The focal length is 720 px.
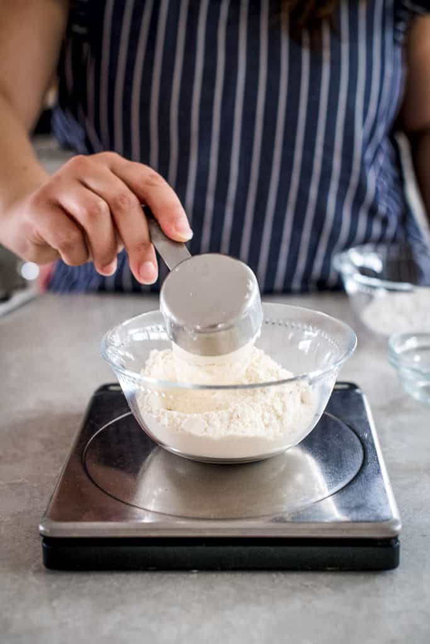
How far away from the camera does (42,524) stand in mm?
522

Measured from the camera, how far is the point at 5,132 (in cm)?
96

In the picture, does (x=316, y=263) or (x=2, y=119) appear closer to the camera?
(x=2, y=119)

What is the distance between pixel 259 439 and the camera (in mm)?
578

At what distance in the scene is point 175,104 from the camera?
3.79ft

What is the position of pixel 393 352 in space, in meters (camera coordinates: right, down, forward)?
(0.21, 0.04, 0.83)

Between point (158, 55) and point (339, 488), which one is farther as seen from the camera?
point (158, 55)

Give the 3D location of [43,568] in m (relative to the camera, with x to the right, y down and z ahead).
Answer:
(-0.13, 0.18, 0.53)

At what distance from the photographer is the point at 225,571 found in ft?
1.70

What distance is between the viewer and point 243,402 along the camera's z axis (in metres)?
0.58

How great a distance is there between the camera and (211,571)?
1.70ft

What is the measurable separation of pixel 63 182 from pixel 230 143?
0.51 metres

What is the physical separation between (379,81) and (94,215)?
0.68 m

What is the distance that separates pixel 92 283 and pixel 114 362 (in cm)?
64

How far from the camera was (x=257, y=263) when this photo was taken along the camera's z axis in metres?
1.24

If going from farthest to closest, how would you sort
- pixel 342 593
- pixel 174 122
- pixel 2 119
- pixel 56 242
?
pixel 174 122
pixel 2 119
pixel 56 242
pixel 342 593

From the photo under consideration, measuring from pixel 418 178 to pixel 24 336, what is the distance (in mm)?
781

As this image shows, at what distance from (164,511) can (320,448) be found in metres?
0.17

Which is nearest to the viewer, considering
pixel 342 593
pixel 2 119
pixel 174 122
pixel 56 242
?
pixel 342 593

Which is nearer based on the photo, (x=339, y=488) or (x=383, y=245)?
(x=339, y=488)

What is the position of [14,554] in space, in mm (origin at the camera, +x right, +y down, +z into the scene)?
(-153, 177, 544)

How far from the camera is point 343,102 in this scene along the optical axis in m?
1.17

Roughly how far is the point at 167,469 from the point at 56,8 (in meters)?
0.82
